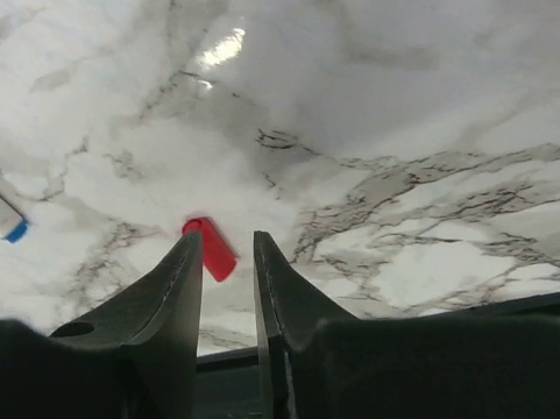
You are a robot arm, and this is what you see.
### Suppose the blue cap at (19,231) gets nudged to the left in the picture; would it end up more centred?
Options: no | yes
no

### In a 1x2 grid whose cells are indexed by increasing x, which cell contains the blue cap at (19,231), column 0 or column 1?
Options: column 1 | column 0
column 0

